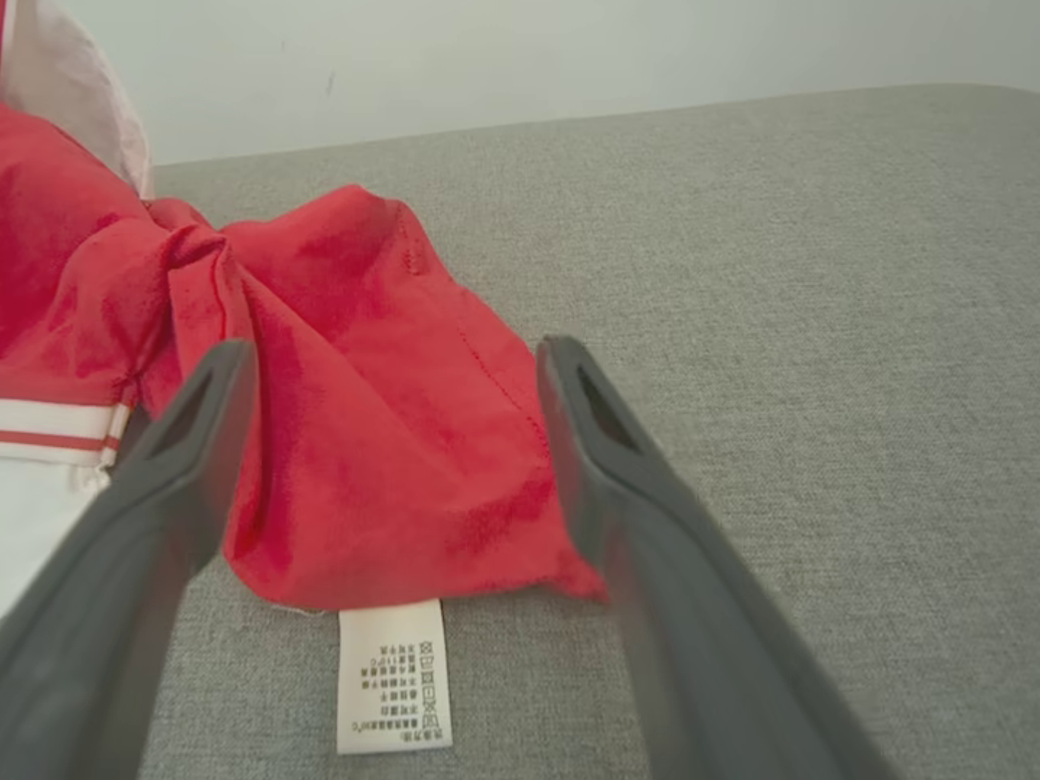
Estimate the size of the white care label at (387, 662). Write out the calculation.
Real size ~ 3.3 cm
Edges: (383, 607), (395, 752)
Apparent size = sqrt((395 - 383)**2 + (752 - 607)**2) = 145 px
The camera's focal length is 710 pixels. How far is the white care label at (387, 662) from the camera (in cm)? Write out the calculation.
Distance from the camera = focal length * real size / apparent size = 710 * 3.3 / 145 = 16.2 cm
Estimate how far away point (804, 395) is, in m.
0.217
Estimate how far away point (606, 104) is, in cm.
61.4
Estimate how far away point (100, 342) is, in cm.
22.1
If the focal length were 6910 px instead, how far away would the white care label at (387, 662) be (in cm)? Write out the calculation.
Distance from the camera = focal length * real size / apparent size = 6910 * 3.3 / 145 = 157.3 cm
